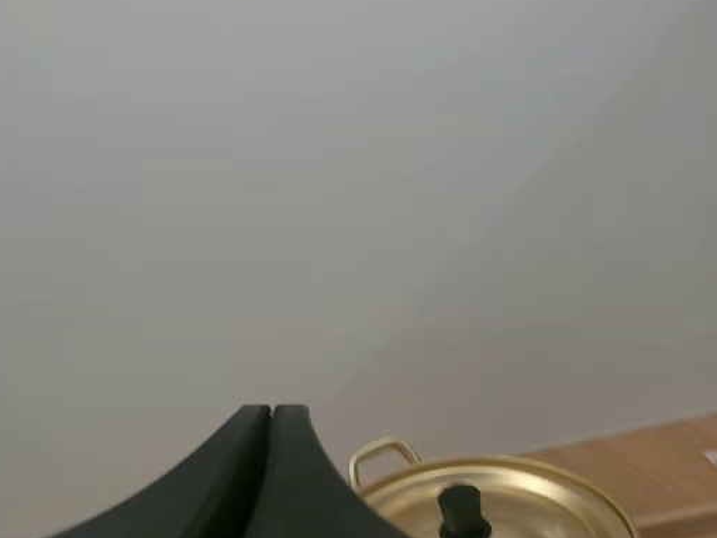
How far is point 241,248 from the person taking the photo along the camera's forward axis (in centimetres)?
46.0

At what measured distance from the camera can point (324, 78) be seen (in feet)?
1.462

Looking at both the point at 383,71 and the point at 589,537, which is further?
the point at 383,71

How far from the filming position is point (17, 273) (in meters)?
0.453

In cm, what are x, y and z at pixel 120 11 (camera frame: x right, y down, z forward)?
(-18.8, -20.3, 42.8)

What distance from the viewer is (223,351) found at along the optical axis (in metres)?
0.470

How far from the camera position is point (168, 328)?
46.6cm

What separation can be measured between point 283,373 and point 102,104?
0.269 m

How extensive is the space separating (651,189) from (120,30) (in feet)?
1.478

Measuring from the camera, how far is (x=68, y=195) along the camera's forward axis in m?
0.447

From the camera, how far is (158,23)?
0.432 meters

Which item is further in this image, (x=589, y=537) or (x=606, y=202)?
(x=606, y=202)

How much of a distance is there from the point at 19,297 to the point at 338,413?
295 mm

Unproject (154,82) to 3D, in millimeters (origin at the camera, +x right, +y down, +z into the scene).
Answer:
(-165, -151, 438)

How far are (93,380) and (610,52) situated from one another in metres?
0.513

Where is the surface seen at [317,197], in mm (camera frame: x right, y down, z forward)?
(-34, -59, 457)

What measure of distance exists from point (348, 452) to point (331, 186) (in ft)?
0.768

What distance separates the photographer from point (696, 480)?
490 mm

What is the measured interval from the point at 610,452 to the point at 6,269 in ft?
1.806

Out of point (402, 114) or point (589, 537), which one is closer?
point (589, 537)

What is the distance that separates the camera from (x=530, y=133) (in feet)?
1.502
